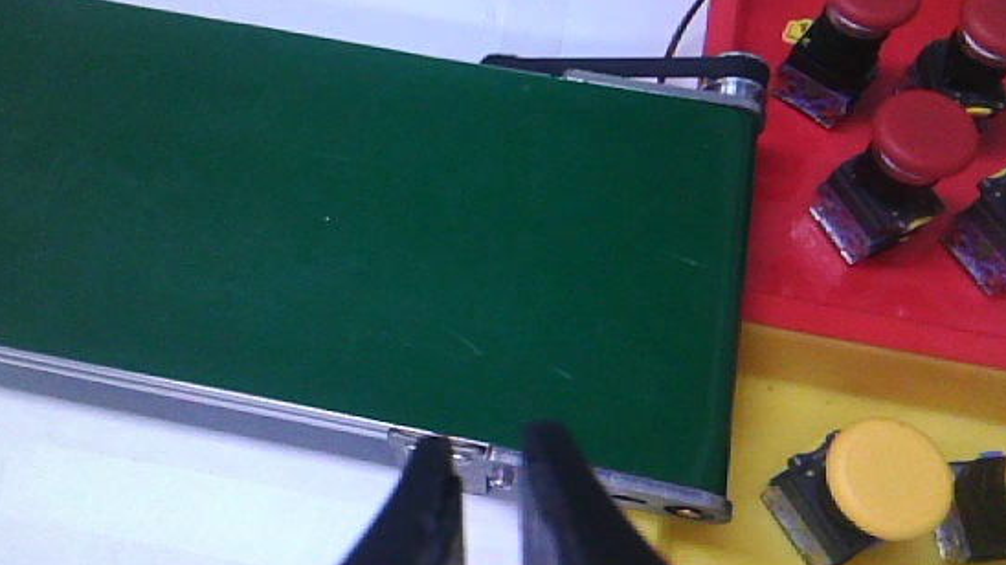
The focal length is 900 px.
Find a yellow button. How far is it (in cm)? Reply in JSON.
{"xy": [889, 481], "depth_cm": 28.3}
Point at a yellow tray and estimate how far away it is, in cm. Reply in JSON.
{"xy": [804, 386], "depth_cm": 37.1}
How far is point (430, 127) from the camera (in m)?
0.35
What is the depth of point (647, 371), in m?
0.30
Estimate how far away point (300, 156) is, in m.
0.34
